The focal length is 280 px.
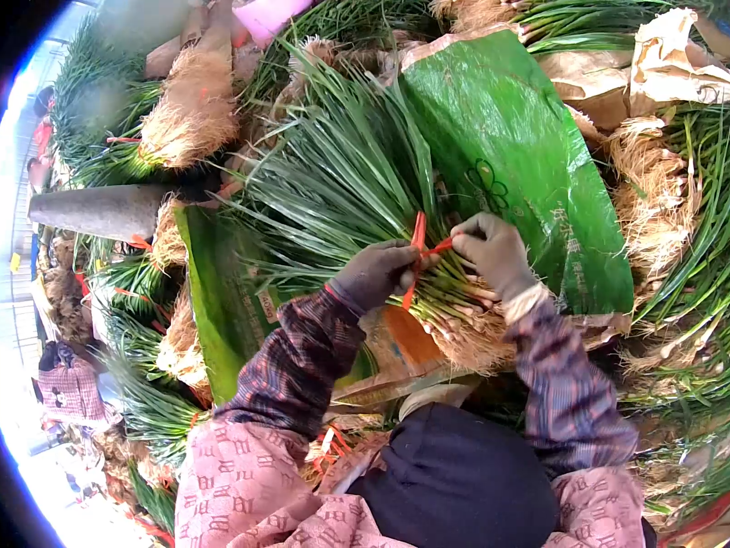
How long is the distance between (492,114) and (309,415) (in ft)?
1.48

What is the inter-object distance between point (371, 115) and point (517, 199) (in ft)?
0.92

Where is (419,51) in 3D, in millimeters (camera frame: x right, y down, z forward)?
(75, -367, 349)

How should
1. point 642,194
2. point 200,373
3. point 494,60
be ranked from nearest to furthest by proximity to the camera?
point 642,194 → point 494,60 → point 200,373

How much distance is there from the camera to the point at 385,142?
1.394ft

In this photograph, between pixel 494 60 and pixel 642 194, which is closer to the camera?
pixel 642 194

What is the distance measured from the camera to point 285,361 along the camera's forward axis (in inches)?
12.03

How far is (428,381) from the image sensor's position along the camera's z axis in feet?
1.74

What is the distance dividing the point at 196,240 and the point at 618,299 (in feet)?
2.81

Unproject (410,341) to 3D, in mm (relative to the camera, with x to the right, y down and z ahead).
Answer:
(90, 138, 553)

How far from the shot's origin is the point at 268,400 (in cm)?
28.7

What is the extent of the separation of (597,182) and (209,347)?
0.68 metres

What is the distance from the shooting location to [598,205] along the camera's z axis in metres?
0.26

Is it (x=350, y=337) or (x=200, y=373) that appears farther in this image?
(x=200, y=373)

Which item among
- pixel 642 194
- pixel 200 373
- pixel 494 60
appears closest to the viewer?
pixel 642 194

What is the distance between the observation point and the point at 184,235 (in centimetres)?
49.1

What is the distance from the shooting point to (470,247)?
0.32 meters

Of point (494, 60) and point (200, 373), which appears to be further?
point (200, 373)

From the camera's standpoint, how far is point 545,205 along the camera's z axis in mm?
334

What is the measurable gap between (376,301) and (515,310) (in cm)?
16.5

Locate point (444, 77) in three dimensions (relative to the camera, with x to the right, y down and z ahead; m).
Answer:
(0.107, -0.293, 0.330)

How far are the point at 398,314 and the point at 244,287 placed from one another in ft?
1.13

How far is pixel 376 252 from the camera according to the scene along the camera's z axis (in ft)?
1.10
